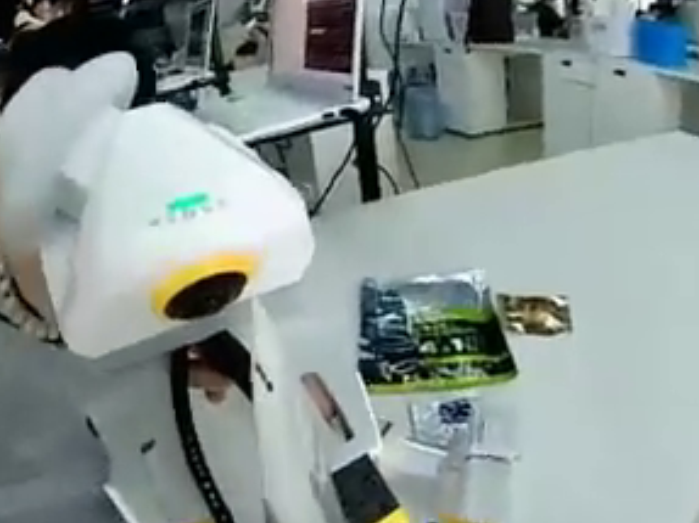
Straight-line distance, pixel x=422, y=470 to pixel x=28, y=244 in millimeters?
About 247 mm.
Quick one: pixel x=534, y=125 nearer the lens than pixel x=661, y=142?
No
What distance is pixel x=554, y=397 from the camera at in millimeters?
Depth: 325 mm.
